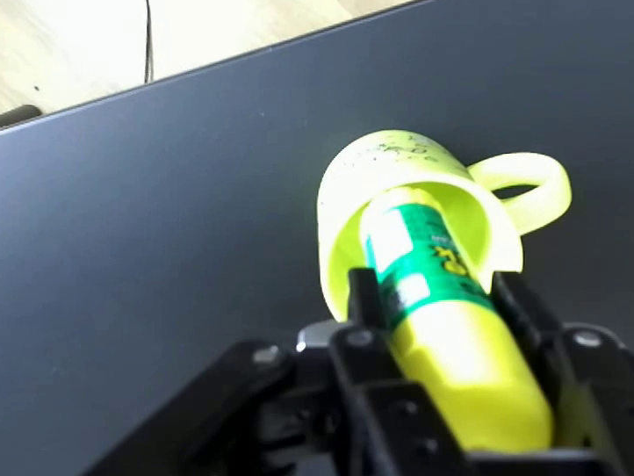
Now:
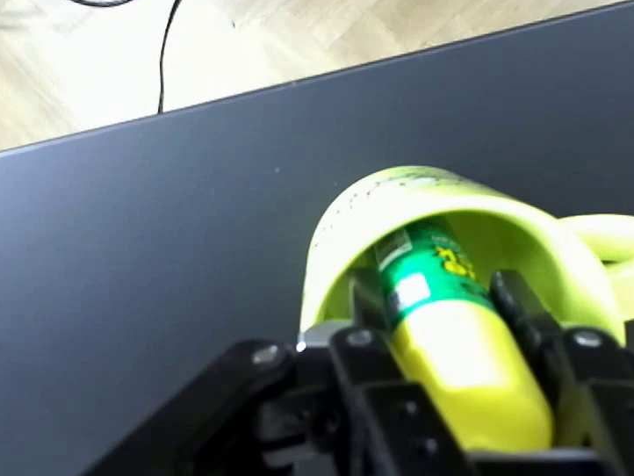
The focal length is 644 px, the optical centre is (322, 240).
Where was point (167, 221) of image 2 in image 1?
[185, 160]
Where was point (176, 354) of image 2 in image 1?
[200, 256]
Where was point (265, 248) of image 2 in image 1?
[259, 175]
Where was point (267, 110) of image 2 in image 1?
[252, 72]
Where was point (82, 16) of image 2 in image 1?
out of view
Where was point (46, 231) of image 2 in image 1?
[96, 172]
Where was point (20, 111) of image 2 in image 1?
[16, 40]
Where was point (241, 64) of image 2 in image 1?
out of view
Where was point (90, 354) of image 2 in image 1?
[138, 259]
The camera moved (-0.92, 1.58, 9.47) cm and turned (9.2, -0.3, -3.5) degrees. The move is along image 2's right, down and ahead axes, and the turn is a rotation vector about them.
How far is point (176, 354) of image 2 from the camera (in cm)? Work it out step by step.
Match in image 1: (200, 256)
Lens distortion: small
Corrected for the turn = (200, 256) rotated by (-9.2, 0.3, 3.5) degrees = (198, 353)
Parallax in x = 198 - 176 = 22 px
Pixels from centre = 198 - 322 = -124 px
Depth = (focal length * move right - pixels from centre * move ahead) / parallax = (644 * (-0.92) - (-124) * 9.47) / 22 = (-592.48 - (-1174.28)) / 22 = 581.8 / 22 = 26.4 cm
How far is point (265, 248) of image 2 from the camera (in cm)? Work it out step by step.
Match in image 1: (259, 175)
Lens distortion: small
Corrected for the turn = (259, 175) rotated by (-9.2, 0.3, 3.5) degrees = (264, 275)
Parallax in y = 275 - 248 = 27 px
Pixels from centre = 275 - 240 = 35 px
Depth = (focal length * move down - pixels from centre * move ahead) / parallax = (644 * 1.58 - 35 * 9.47) / 27 = (1017.52 - 331.45) / 27 = 686.07 / 27 = 25.4 cm
